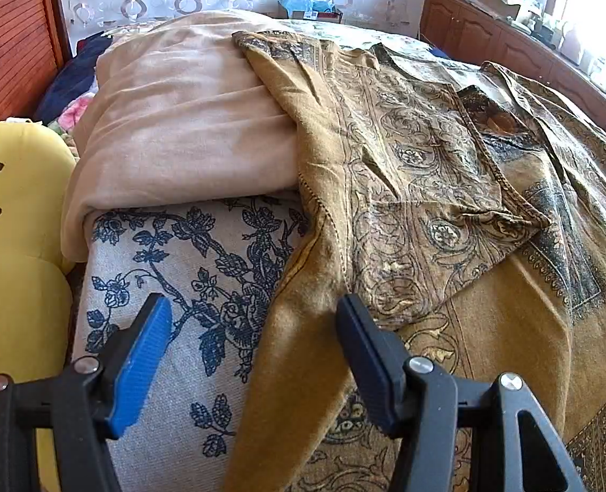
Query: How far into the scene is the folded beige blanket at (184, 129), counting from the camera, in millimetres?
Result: 155 millimetres
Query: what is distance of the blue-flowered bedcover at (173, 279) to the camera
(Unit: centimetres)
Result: 12.7 centimetres
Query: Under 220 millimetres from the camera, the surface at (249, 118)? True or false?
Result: true
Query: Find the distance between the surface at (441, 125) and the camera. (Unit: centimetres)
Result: 21.7 centimetres
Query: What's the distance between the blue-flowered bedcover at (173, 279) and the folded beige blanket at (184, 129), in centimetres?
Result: 8.0 centimetres
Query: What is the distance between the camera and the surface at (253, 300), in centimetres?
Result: 12.6 centimetres
